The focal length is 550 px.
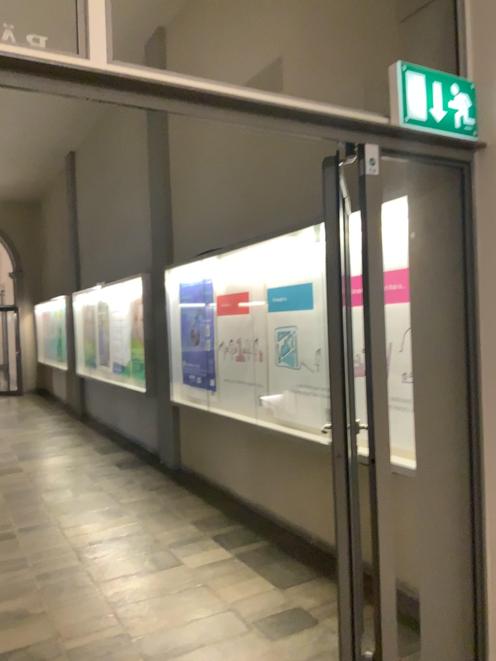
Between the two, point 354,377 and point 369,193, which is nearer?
point 369,193

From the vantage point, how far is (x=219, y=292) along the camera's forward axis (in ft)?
16.3

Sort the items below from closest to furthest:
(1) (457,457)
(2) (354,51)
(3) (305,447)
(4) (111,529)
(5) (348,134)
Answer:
(5) (348,134), (1) (457,457), (2) (354,51), (3) (305,447), (4) (111,529)

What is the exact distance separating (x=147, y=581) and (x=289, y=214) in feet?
8.56

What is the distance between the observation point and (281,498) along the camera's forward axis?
4.23 metres

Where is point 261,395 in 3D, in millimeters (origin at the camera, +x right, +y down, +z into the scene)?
(112, 573, 4406)

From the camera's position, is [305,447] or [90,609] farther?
[305,447]

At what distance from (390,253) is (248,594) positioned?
6.81 ft

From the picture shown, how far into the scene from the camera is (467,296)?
1986mm

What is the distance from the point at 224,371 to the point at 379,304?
3337mm

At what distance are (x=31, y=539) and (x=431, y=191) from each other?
3663 mm

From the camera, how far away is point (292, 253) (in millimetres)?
3949

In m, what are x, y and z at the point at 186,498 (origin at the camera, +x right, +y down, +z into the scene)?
(-0.55, 1.58, 4.98)

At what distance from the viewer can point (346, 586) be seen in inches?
71.8

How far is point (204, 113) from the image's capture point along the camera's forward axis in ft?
4.84

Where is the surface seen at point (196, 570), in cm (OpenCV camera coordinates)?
(-32, 157, 349)

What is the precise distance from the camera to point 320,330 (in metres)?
3.68

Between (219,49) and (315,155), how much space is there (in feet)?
6.20

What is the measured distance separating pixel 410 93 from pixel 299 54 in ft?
7.88

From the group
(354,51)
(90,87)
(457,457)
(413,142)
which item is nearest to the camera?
(90,87)

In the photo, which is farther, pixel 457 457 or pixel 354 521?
pixel 457 457

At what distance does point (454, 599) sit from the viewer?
212 centimetres

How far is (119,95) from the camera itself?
1.32m
